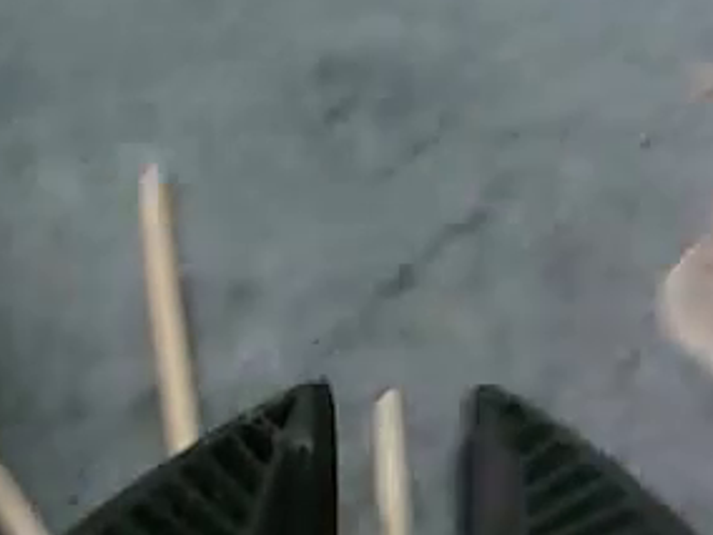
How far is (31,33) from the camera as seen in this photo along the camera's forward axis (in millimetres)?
358

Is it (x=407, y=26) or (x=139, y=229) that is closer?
(x=139, y=229)

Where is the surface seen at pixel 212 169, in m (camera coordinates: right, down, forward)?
(-0.042, -0.028, 0.329)

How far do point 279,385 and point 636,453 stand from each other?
9.1 centimetres

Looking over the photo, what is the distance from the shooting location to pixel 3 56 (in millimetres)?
352

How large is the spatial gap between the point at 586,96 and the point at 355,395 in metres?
0.13

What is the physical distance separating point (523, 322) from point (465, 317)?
0.051 ft

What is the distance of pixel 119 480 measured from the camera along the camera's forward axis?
0.27m

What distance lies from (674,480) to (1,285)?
0.18 meters

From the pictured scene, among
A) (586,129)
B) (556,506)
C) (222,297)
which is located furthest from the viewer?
(586,129)

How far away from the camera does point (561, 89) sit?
1.160ft

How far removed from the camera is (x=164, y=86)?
34.7 centimetres

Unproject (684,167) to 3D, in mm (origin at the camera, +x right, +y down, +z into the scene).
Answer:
(99, -30, 337)

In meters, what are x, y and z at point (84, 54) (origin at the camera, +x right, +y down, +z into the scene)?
(-0.084, -0.066, 0.354)

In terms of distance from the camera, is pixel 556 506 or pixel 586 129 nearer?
pixel 556 506

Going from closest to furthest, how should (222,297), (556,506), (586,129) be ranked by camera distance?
(556,506) < (222,297) < (586,129)

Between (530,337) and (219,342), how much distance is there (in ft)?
0.27

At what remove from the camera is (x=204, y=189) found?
32.6 centimetres

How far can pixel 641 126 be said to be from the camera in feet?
1.14

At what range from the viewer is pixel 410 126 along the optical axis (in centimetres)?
34.2

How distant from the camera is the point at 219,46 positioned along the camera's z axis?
35.8cm

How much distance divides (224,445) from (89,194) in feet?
0.72

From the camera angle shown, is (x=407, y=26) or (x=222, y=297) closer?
(x=222, y=297)
